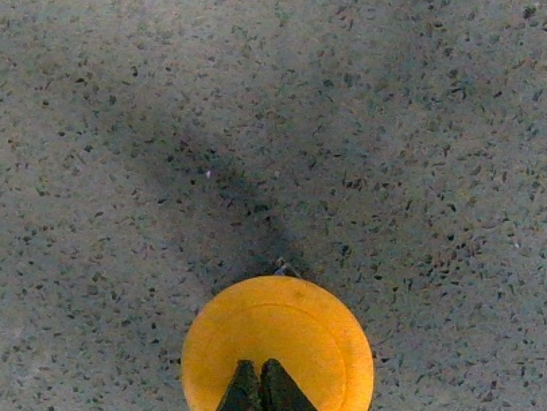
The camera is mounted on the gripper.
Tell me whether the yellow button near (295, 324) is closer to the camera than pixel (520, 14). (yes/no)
Yes.
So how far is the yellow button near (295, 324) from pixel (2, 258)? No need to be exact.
About 11 cm.
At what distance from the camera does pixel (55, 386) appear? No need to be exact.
About 16 cm.
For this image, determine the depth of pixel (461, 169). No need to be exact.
About 16 cm.
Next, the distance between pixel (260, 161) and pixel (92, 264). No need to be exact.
About 6 cm.
